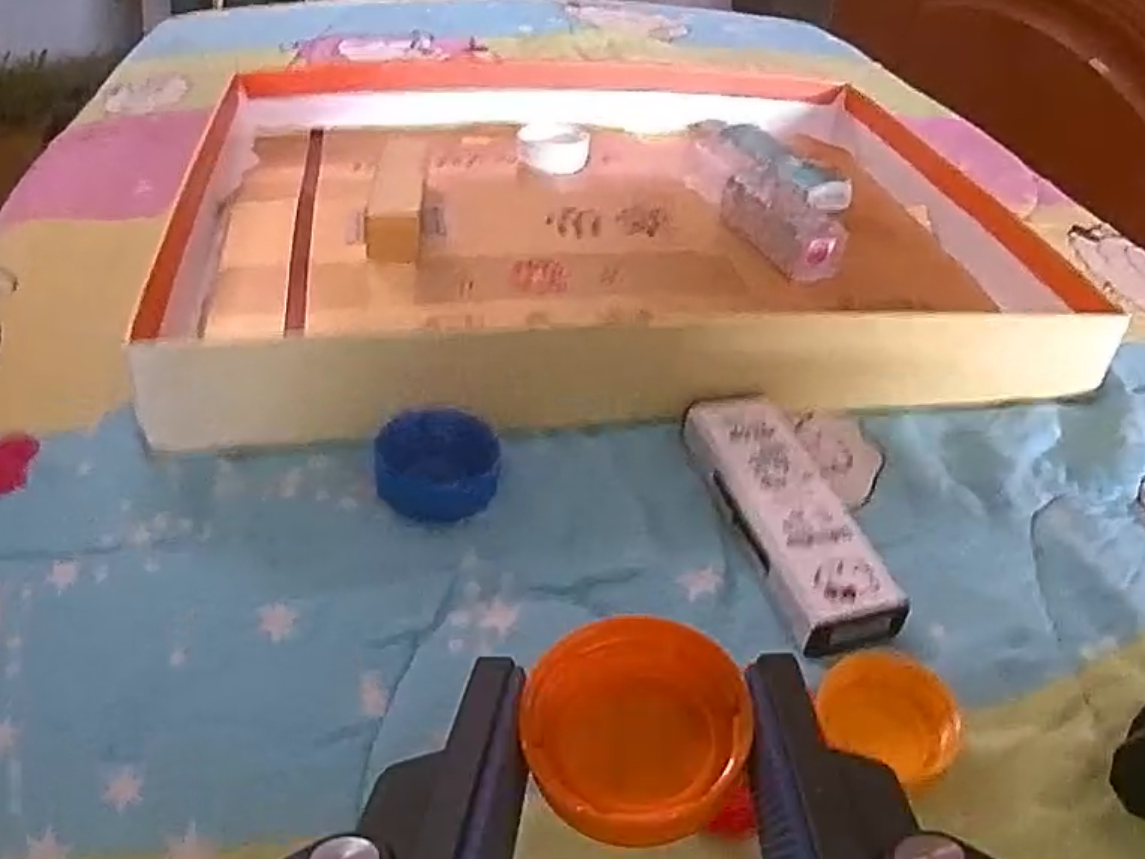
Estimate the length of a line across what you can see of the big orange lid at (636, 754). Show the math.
Actual span ~ 3.1 cm
Edge pixels: (636, 616), (636, 849)
Apparent span = 849 - 616 = 233 px
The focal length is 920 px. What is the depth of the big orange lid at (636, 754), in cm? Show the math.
Distance = focal length * actual span / apparent span = 920 * 3.1 / 233 = 12.2 cm
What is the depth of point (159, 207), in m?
0.317
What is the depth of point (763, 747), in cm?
10.3
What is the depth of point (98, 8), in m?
1.559
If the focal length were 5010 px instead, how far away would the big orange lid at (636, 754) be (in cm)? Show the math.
Distance = focal length * actual span / apparent span = 5010 * 3.1 / 233 = 66.7 cm
